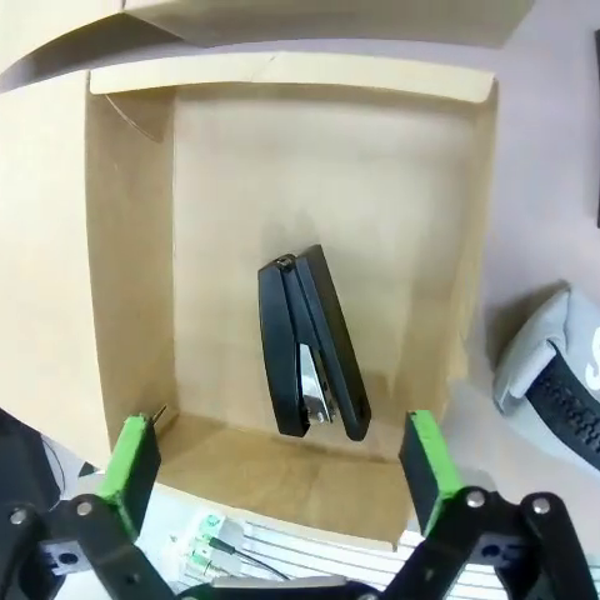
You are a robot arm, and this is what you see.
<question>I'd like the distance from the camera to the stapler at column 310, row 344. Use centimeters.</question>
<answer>About 25.5 centimeters.</answer>
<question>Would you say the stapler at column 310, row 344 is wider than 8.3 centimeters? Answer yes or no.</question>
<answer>no</answer>
